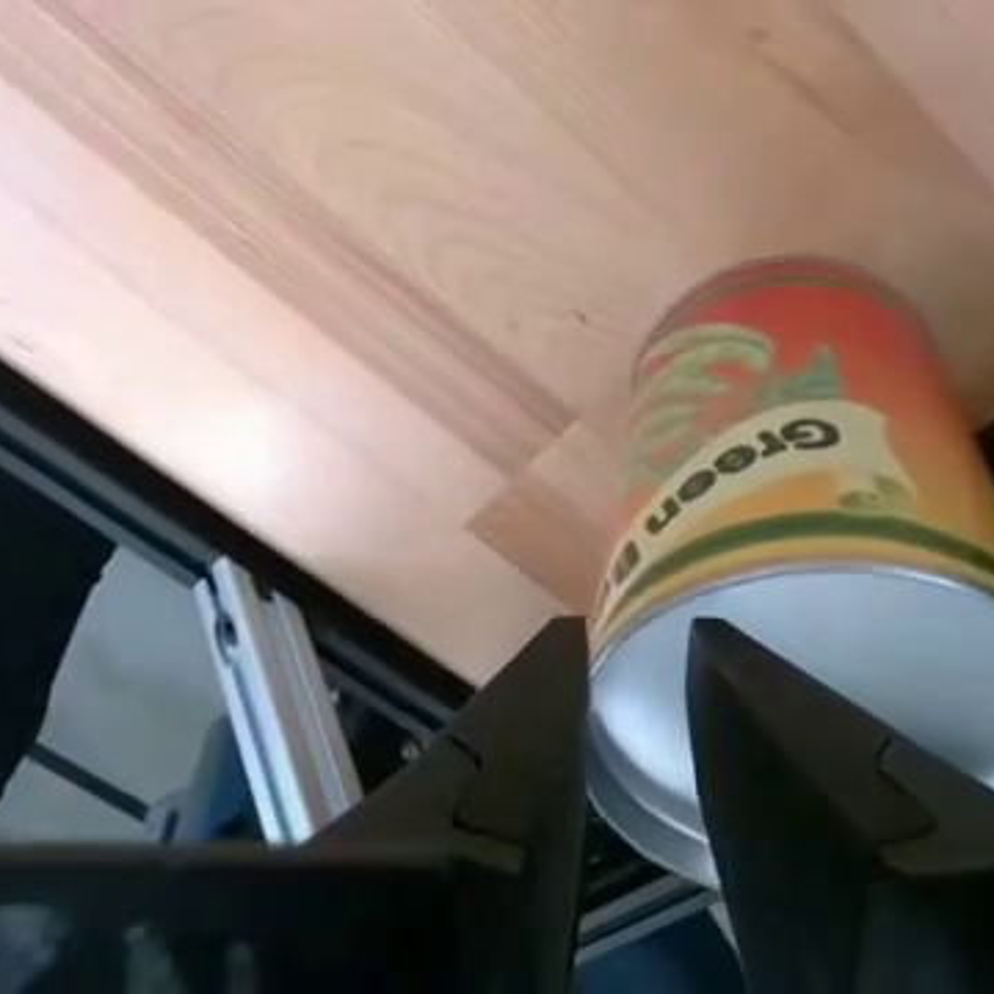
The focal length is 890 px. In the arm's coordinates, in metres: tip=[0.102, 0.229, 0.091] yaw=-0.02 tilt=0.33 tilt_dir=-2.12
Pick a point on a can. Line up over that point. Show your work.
Can: pixel (818, 523)
Where the gripper would land: (660, 530)
Gap right in the image ≈ 0.020 m
Gap up in the image ≈ 0.010 m
Image right, in the arm's axes = (cos(yaw), sin(yaw)) = (cos(-0.02), sin(-0.02)) = (1.000, -0.020)
Image up, in the arm's axes = (-sin(yaw), cos(yaw)) = (0.020, 1.000)
Move = gap right * image right + gap up * image up = 0.020 * (1.000, -0.020) + 0.010 * (0.020, 1.000) = (0.020, 0.010) m
Goal = tip + move = (0.102, 0.229) + (0.020, 0.010) = (0.122, 0.239) m
Distance to move = sqrt(0.020^2 + 0.010^2) = 0.022 m
Already lined up (within 0.02 m)? 0.022 >= 0.02, so no
